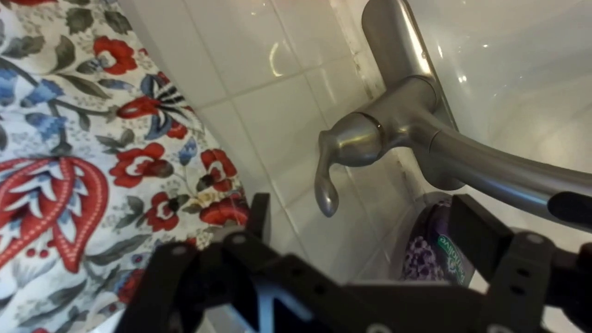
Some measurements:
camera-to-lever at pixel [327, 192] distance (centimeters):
23
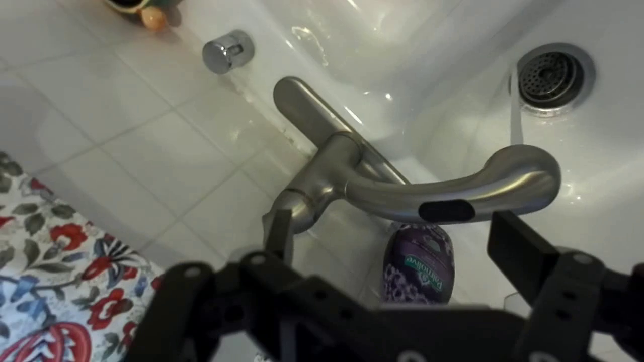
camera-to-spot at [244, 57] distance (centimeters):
49
